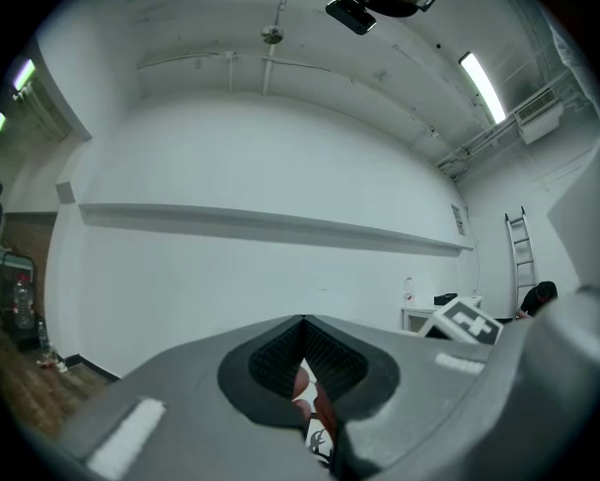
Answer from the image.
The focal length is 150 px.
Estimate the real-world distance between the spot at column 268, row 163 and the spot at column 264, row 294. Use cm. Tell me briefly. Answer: About 93 centimetres, straight-line.
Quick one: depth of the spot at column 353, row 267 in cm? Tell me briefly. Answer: Roughly 114 centimetres.
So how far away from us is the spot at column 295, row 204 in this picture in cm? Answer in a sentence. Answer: I'd estimate 99 centimetres.
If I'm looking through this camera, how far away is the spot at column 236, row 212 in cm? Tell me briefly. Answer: About 91 centimetres from the camera.
